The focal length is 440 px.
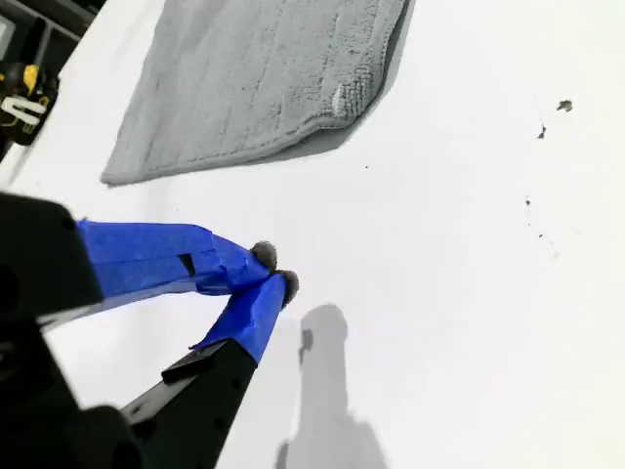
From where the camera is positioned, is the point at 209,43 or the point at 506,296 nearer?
the point at 506,296

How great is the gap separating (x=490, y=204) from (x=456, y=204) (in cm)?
1.1

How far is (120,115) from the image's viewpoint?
418 millimetres

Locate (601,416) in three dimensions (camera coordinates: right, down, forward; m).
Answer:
(0.062, 0.040, 0.096)

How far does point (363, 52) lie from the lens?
0.592ft

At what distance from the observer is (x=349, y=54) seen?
0.618 ft

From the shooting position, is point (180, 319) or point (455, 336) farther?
point (180, 319)

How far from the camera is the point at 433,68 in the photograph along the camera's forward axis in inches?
6.35

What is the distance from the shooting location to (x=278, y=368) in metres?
0.17

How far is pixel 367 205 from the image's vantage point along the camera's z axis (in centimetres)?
16.2

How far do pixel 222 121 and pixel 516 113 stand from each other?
6.88 inches

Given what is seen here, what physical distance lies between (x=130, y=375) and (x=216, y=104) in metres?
0.17

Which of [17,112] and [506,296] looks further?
[17,112]

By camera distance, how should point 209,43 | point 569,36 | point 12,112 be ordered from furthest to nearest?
1. point 12,112
2. point 209,43
3. point 569,36

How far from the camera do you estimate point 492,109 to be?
0.455 ft

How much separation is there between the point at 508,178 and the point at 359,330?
0.217 ft

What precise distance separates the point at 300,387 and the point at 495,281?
0.254 ft

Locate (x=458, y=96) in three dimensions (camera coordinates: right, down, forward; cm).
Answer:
(4.9, -4.6, 15.0)

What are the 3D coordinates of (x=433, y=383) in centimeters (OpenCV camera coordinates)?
(3.3, 4.2, 12.4)

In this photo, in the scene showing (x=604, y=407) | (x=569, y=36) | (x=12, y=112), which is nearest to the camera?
(x=604, y=407)

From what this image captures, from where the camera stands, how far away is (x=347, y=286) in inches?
6.17

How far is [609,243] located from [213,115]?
0.23 meters

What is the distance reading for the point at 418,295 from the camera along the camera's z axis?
13.6 centimetres
